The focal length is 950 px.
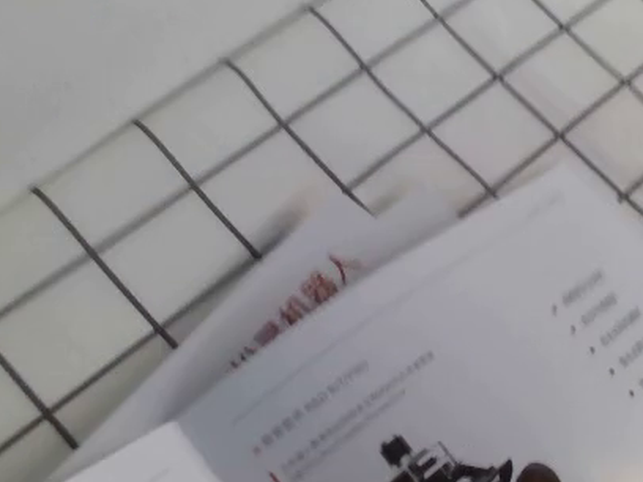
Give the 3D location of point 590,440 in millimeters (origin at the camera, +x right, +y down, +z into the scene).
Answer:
(105, 78, 369)

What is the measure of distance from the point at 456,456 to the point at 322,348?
0.066 metres

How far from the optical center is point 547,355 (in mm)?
387

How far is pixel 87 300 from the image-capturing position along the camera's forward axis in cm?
39.5

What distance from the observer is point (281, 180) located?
1.432 ft

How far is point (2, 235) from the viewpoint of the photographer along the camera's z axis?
398mm

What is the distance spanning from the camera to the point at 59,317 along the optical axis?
15.31 inches

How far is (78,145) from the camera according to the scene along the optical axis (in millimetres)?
414

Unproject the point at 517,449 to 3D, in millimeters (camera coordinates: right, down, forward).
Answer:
(75, 80, 361)

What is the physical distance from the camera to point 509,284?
40.3 centimetres

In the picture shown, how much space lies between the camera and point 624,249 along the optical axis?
0.433 m

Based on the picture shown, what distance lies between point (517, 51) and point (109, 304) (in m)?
0.245

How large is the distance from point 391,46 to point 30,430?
0.825ft

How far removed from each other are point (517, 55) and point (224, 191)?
0.565 ft

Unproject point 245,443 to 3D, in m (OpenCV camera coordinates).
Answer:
(-0.029, 0.076, 0.357)

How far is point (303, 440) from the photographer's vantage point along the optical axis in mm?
363

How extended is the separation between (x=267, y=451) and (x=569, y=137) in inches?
8.80

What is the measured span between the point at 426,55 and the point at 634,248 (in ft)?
0.461
